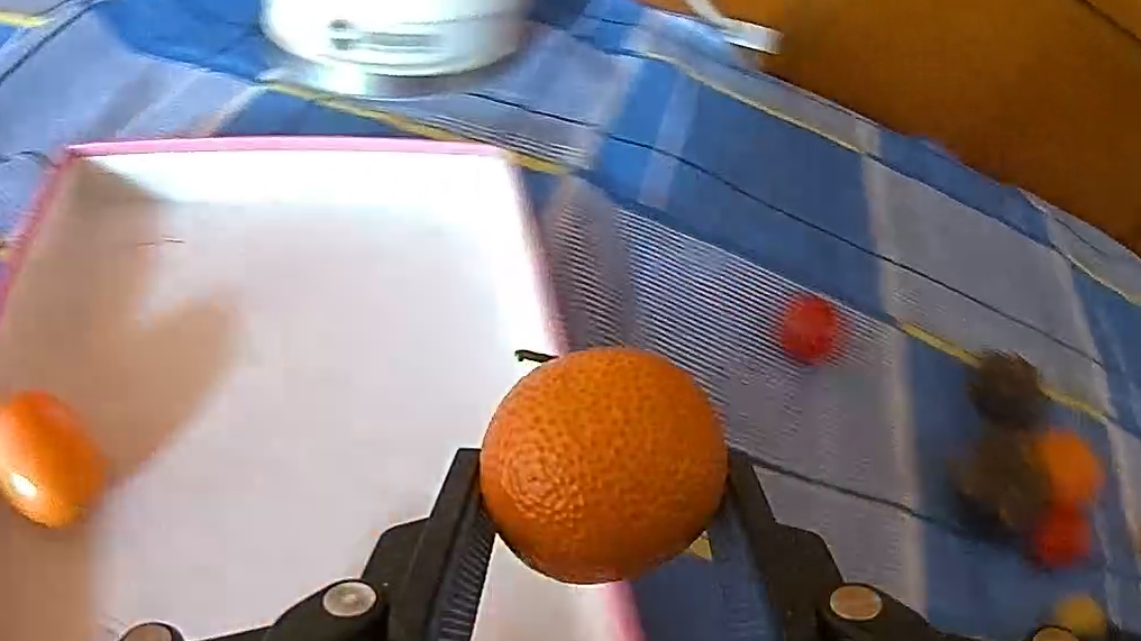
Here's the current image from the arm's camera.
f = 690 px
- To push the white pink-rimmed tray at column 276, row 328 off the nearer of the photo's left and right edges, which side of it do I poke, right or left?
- Right
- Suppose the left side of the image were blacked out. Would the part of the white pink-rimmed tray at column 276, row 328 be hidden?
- Yes
